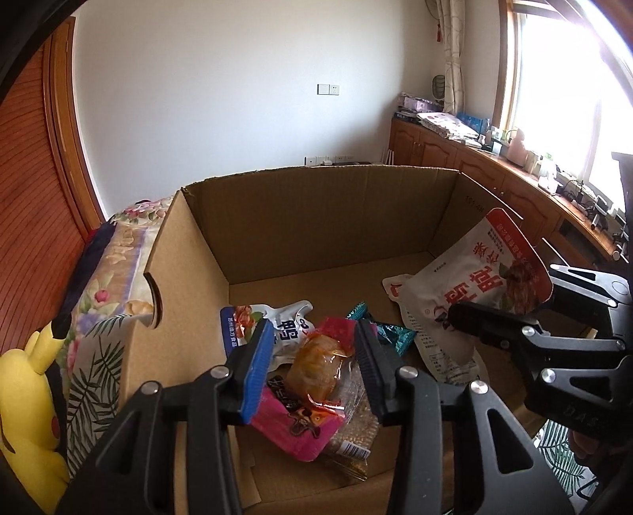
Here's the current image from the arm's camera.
how much farther the spot at pixel 244,132 is than the spot at pixel 182,346:
140.0 cm.
viewer distance to the spot at pixel 119,363:
17.3 cm.
the spot at pixel 518,250–the spot at pixel 287,75 distance:
180.3 cm.
